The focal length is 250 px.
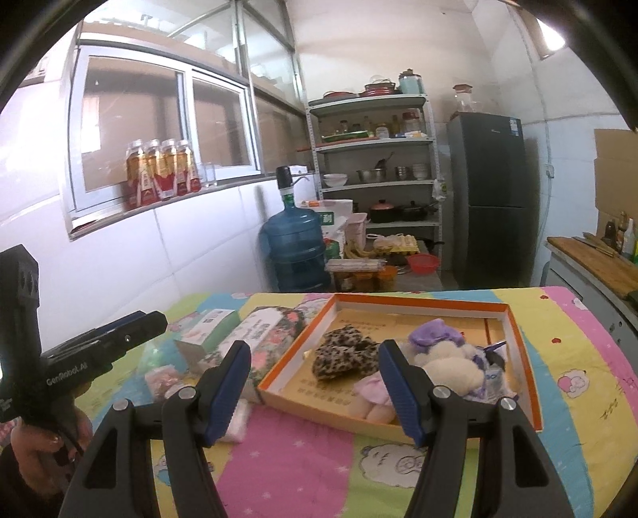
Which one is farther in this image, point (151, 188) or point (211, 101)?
point (211, 101)

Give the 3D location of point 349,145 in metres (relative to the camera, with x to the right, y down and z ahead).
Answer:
(0.266, -1.062, 1.746)

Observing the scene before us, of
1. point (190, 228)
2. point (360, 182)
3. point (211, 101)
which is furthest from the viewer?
point (360, 182)

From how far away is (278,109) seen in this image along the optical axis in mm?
1571

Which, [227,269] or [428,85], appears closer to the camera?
[227,269]

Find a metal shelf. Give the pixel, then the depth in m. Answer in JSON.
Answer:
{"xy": [374, 159], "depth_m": 2.005}

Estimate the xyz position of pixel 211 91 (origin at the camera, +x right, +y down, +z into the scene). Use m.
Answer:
(-0.491, -0.876, 0.815)

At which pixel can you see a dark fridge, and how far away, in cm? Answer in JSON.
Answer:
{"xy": [492, 195], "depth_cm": 141.2}

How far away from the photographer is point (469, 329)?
308mm

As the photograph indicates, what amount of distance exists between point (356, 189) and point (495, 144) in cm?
130.0

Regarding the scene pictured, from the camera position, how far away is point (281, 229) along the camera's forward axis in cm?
106.1

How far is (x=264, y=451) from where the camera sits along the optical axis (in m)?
0.200

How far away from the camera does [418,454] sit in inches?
6.68

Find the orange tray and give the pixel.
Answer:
(522, 353)

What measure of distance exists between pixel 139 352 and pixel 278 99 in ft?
5.798

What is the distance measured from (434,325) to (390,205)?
198.8cm

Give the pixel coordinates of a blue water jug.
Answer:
(294,250)

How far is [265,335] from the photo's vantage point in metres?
0.300

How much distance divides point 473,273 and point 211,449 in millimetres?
2057

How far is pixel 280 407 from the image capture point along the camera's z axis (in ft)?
0.795

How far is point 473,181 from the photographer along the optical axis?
1425mm
